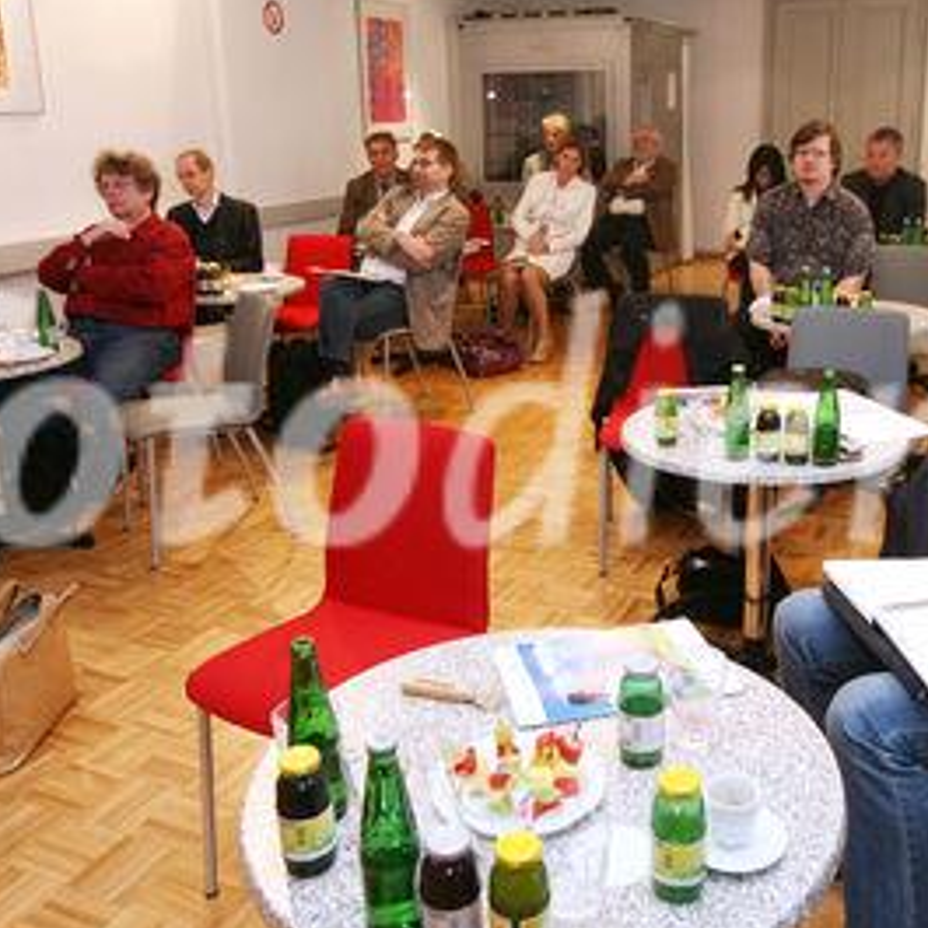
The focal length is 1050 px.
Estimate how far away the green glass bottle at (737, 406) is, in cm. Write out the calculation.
Endpoints: (737, 362), (737, 461)
True size ≈ 23.7 cm
Size in pixels = 461 - 362 = 99 px
Depth = focal length · true size / size in pixels = 1050 · 23.7 / 99 = 251.4 cm
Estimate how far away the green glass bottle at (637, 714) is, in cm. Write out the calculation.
Endpoints: (640, 660), (640, 769)
True size ≈ 13.5 cm
Size in pixels = 769 - 660 = 109 px
Depth = focal length · true size / size in pixels = 1050 · 13.5 / 109 = 130.0 cm
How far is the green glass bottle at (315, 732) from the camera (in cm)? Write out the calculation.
Endpoints: (303, 635), (341, 818)
True size ≈ 23.4 cm
Size in pixels = √((341 - 303)² + (818 - 635)²) = 187 px
Depth = focal length · true size / size in pixels = 1050 · 23.4 / 187 = 131.4 cm
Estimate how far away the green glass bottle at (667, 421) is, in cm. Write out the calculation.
Endpoints: (672, 389), (662, 447)
True size ≈ 14.9 cm
Size in pixels = √((672 - 662)² + (447 - 389)²) = 59 px
Depth = focal length · true size / size in pixels = 1050 · 14.9 / 59 = 265.2 cm
